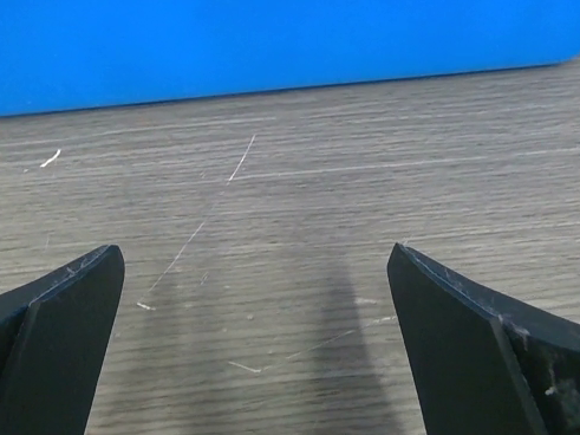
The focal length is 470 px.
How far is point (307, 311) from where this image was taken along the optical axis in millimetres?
189

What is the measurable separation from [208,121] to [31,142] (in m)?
0.087

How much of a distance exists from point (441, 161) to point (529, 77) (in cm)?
7.5

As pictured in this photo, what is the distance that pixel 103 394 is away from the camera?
17.2cm

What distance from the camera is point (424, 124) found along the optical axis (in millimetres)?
230

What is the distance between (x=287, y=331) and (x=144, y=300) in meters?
0.059

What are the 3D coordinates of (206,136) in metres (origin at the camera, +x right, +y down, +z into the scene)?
(-0.041, -0.039, 0.221)

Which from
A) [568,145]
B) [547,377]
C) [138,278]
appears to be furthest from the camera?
[568,145]

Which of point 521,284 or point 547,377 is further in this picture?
point 521,284

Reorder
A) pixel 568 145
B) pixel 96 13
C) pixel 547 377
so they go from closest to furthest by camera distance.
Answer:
pixel 547 377
pixel 96 13
pixel 568 145

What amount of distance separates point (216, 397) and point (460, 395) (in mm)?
101

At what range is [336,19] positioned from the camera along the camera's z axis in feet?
0.621

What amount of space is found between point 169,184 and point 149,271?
0.136 ft

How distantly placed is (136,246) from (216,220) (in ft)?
0.119

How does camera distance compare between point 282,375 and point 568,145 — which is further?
point 568,145

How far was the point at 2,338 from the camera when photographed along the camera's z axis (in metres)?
0.079

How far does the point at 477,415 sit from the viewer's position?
0.308 ft

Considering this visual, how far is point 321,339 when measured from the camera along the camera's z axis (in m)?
0.185

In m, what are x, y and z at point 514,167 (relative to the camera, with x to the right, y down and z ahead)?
(0.105, -0.024, 0.222)

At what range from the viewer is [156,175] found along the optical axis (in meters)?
0.211

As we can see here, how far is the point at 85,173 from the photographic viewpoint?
210 millimetres

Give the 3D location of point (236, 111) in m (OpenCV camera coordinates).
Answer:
(-0.027, -0.053, 0.228)

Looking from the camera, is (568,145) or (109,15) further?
(568,145)
